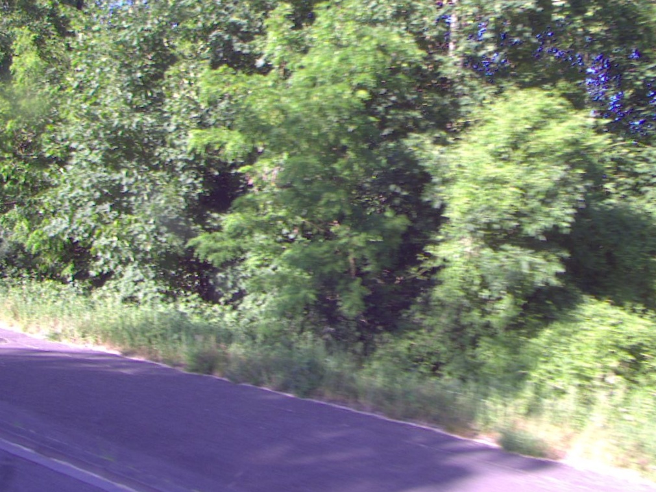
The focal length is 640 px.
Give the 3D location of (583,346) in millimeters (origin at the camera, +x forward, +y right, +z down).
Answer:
(7578, 2996, 1147)

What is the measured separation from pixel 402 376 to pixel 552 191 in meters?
2.84

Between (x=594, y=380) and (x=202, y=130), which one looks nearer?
(x=594, y=380)

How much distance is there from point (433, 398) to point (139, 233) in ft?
21.7

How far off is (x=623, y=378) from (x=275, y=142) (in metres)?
5.12

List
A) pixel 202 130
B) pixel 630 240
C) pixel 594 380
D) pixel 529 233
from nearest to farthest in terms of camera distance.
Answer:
pixel 594 380
pixel 529 233
pixel 630 240
pixel 202 130

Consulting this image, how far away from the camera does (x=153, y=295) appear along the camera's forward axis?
11.4 metres

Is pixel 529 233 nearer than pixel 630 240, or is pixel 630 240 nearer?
pixel 529 233

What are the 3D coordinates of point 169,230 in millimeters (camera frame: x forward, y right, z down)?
(11737, -2924, -281)

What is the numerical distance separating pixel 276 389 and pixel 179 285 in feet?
17.2

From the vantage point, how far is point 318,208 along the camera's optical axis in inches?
324

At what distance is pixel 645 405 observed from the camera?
691 centimetres

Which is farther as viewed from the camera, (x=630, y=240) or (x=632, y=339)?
(x=630, y=240)

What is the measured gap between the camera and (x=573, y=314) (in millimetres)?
7950

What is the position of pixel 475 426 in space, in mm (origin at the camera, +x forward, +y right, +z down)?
(6826, 1580, 1868)

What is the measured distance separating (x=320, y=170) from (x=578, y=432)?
4.06 metres

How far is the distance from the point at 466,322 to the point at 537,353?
3.34ft

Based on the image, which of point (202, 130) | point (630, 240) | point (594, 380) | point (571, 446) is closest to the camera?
point (571, 446)

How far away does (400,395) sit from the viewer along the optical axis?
749 centimetres

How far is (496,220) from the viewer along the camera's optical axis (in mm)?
7674

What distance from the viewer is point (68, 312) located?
35.8ft

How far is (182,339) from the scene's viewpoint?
9.44m

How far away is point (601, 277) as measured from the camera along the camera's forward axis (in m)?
10.1
